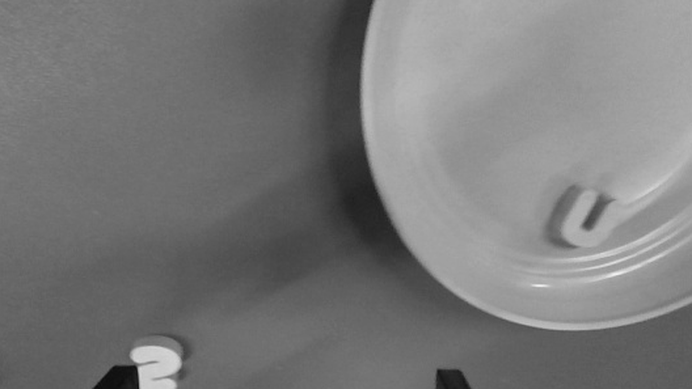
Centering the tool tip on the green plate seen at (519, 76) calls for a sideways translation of 0.08 m to the right.
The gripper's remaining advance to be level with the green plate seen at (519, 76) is 0.04 m.
